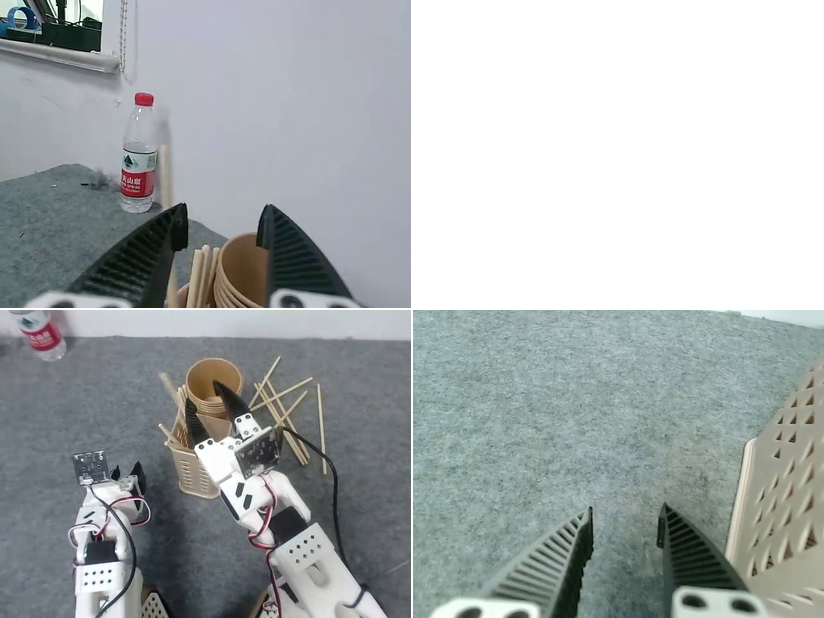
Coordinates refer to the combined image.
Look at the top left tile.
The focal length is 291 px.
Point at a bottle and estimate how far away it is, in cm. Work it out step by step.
Location: (138, 157)
Opposite edges: (135, 213), (144, 93)
Size in pixels = √((144 − 135)² + (213 − 93)²) = 120 px
True size ≈ 23.3 cm
Distance = focal length × true size ÷ size in pixels = 291 × 23.3 ÷ 120 = 56.5 cm
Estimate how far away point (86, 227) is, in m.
0.507
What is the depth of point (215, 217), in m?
0.569
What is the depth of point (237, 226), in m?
0.546
